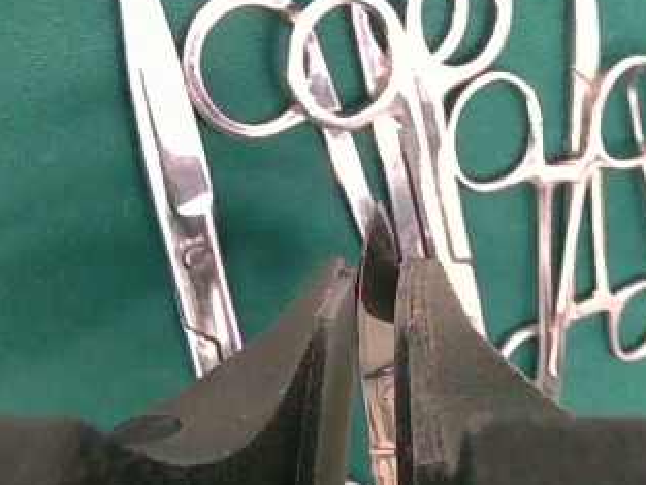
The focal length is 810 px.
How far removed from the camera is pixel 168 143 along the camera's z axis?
15.2 cm

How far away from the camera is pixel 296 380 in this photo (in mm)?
92

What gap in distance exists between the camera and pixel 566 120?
0.617 feet

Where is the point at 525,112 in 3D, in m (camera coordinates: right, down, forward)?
(0.047, -0.030, 0.182)

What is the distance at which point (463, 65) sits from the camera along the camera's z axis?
169mm

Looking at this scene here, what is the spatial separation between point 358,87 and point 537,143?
0.159 feet

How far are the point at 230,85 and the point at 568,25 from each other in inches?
3.14

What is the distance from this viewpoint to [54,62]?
140 mm

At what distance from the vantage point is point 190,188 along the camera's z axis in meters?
0.157

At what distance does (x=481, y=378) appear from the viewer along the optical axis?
0.289 ft

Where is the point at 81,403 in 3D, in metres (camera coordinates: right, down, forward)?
(-0.047, 0.031, 0.167)

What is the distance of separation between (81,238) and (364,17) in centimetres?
6.7

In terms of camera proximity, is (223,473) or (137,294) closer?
(223,473)

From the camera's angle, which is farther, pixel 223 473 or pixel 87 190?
pixel 87 190

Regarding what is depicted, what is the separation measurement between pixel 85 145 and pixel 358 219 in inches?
2.27

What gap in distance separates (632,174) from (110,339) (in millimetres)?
133

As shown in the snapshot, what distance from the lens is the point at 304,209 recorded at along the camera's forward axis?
0.557 feet

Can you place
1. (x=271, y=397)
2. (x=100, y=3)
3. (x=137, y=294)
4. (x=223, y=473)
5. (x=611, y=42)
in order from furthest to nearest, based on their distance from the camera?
(x=611, y=42) > (x=137, y=294) > (x=100, y=3) > (x=271, y=397) > (x=223, y=473)

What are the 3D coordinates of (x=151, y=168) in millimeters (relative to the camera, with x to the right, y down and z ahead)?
(-31, -14, 152)

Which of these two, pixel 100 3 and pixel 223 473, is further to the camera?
pixel 100 3

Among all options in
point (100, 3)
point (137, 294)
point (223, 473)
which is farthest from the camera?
point (137, 294)

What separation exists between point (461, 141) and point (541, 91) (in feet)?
0.078

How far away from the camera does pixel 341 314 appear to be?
0.124m
